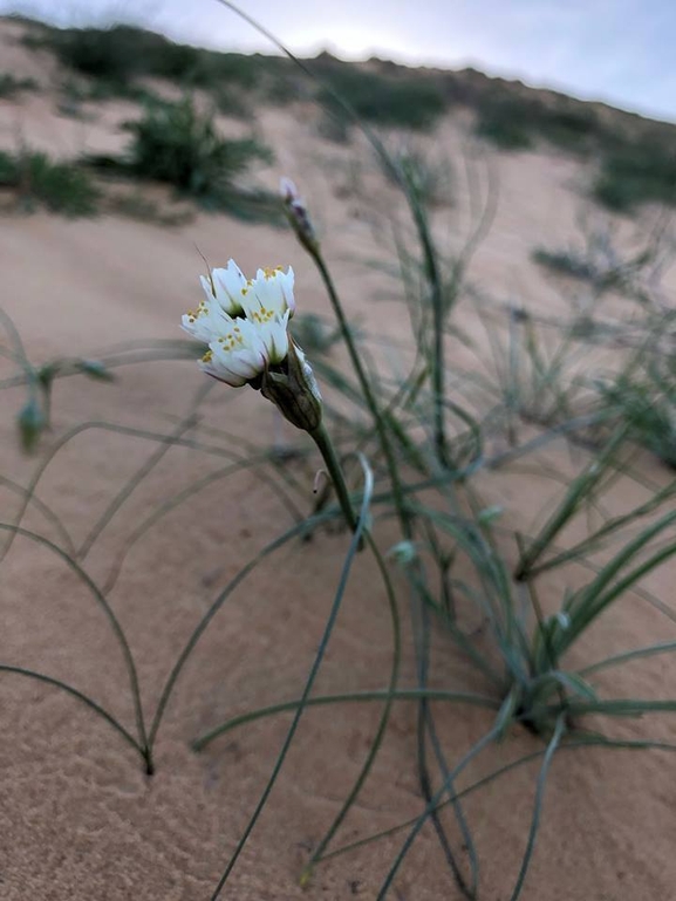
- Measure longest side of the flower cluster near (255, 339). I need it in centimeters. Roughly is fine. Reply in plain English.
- It comes to about 4 centimetres.
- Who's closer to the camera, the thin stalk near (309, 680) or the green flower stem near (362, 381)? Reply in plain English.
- The nearer one is the thin stalk.
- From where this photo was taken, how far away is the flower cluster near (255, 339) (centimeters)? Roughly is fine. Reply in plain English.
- About 20 centimetres from the camera.
